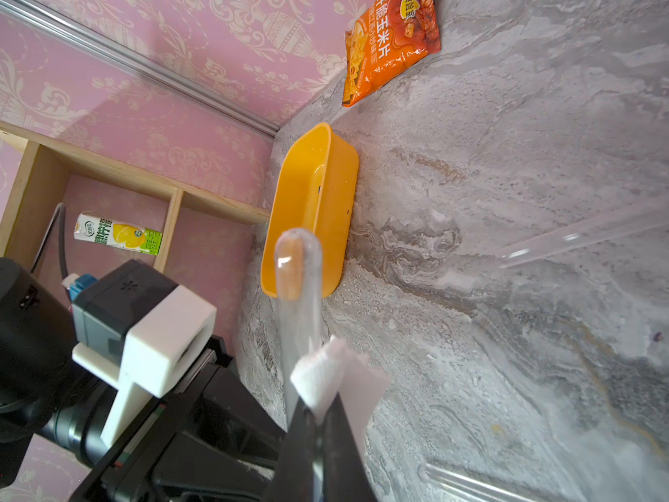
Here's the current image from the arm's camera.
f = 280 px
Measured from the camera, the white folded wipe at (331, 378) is 8.6 centimetres away.
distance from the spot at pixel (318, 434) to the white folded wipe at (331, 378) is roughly 1.5 centimetres
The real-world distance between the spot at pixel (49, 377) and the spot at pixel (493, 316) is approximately 29.9 centimetres.
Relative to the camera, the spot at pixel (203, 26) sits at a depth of 52.2 centimetres.
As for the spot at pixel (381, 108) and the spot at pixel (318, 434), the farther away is the spot at pixel (381, 108).
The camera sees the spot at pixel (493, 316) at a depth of 23.2 centimetres.
